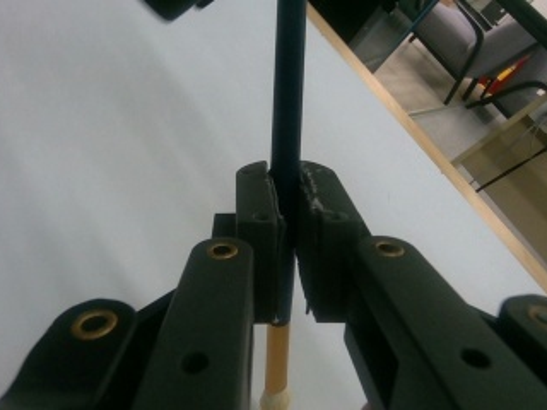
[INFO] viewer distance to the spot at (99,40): 21.5 cm
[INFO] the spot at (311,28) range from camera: 41.3 cm
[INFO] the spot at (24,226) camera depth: 13.6 cm
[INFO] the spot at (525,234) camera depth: 138.5 cm
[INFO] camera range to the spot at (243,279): 6.5 cm
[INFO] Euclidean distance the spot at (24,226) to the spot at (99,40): 13.3 cm
